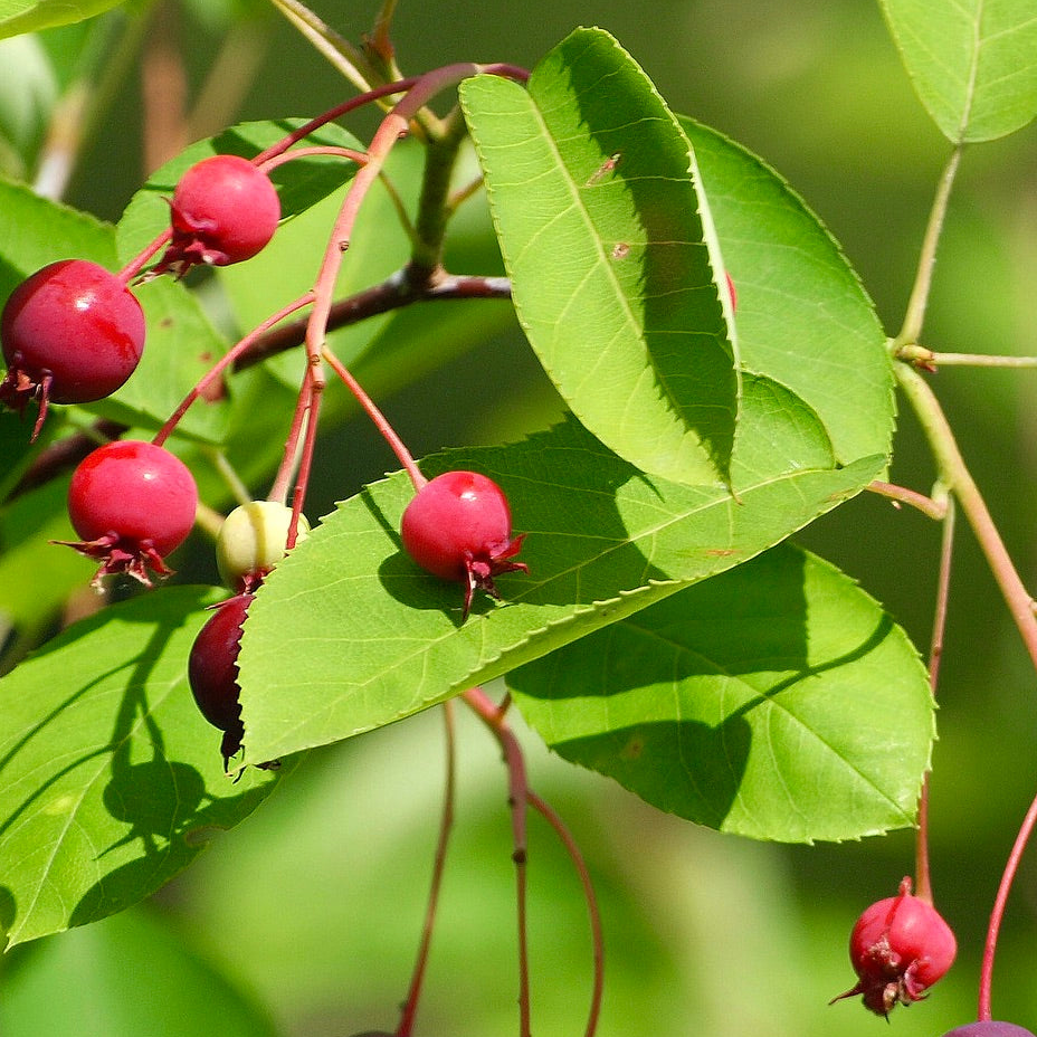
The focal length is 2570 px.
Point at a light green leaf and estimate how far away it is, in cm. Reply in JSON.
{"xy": [611, 255], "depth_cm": 16.5}
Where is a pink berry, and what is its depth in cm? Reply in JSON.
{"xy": [68, 336], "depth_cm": 16.6}
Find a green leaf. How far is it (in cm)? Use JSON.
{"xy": [577, 580], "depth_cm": 17.0}
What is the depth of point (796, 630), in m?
0.190
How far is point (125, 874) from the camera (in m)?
0.175
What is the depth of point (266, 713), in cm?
15.8
